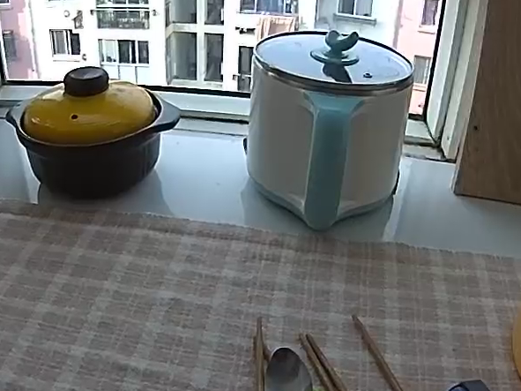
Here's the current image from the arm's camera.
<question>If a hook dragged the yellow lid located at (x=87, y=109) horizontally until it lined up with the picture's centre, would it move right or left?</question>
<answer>Right</answer>
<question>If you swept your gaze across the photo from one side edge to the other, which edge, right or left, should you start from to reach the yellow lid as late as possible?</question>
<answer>Right</answer>
